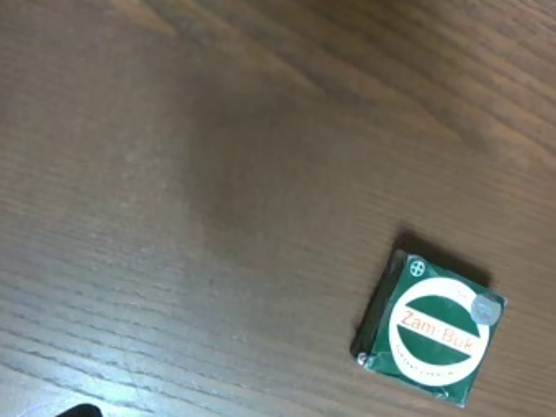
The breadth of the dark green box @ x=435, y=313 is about 6cm.
